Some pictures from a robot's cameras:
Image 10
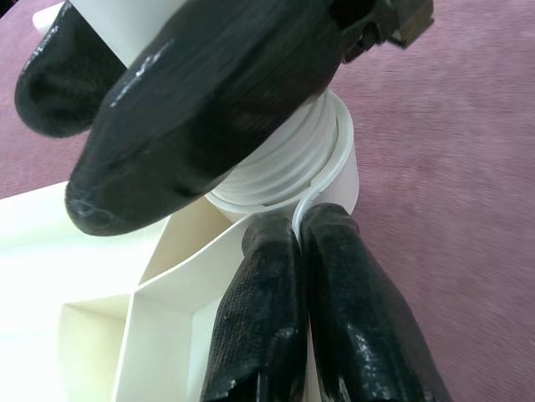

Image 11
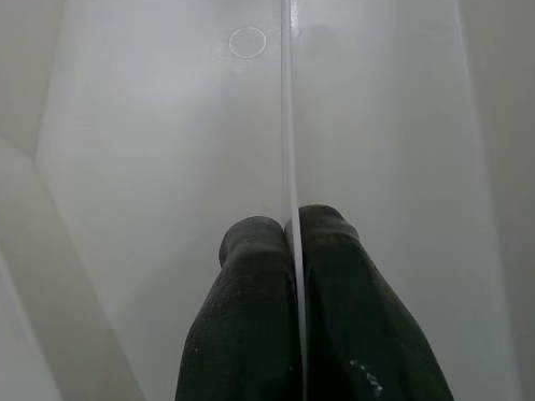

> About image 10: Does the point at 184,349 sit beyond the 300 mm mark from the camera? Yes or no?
No.
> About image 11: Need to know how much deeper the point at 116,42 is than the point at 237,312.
The point at 116,42 is 84 mm farther back.
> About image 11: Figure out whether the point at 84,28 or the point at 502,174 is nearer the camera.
The point at 502,174 is closest.
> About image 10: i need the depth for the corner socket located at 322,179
I'd say 99 mm.
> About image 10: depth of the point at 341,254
I'd estimate 66 mm.
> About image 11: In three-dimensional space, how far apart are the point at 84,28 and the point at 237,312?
Close to 133 mm.
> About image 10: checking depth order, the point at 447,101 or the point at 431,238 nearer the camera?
It looks like the point at 431,238 is nearer.
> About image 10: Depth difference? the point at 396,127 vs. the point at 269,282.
128 mm more distance.
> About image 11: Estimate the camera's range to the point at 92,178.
Close to 131 mm.
